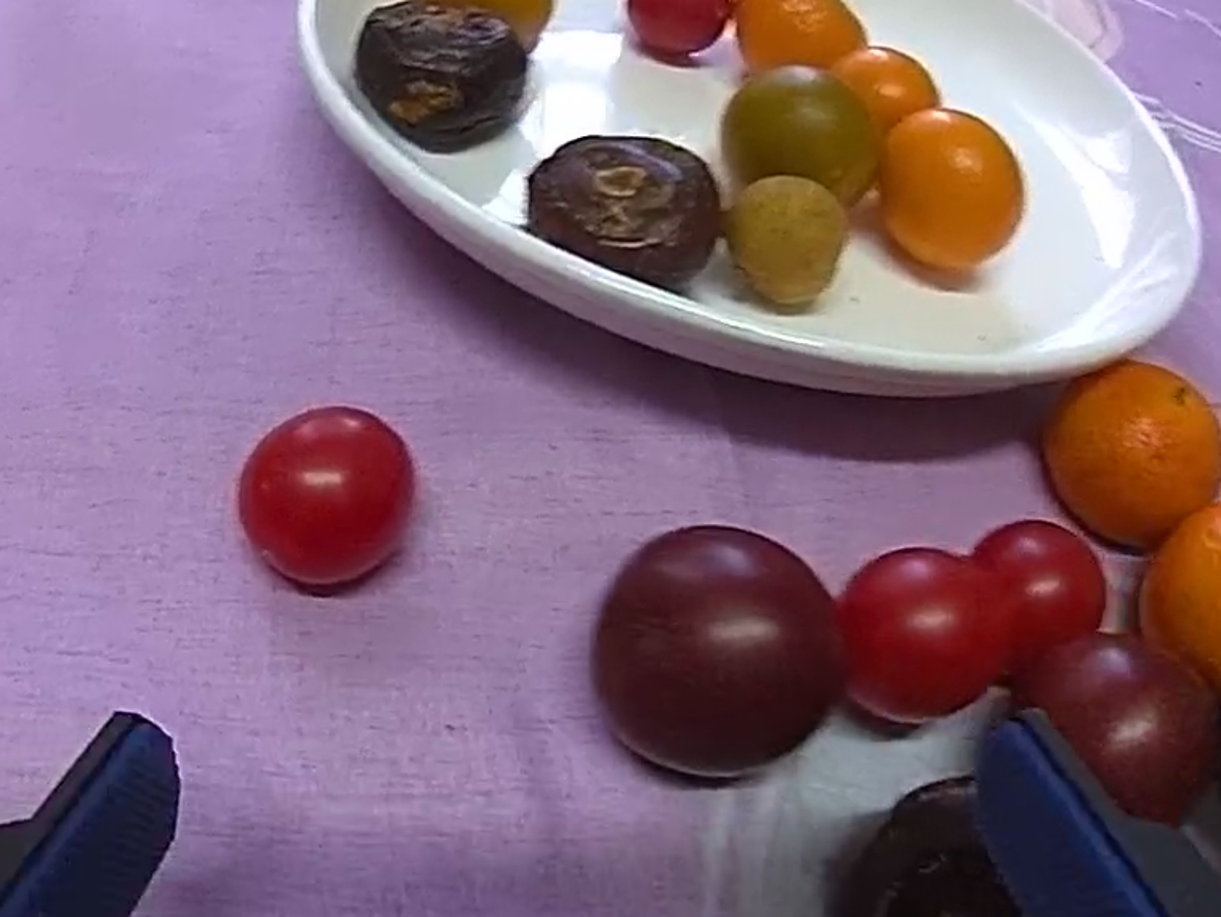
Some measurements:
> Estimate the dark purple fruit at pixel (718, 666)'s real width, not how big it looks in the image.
37 mm
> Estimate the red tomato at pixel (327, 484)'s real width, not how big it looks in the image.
30 mm
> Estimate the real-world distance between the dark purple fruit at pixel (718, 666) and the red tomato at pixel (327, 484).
67 mm
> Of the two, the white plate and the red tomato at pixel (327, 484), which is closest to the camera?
the red tomato
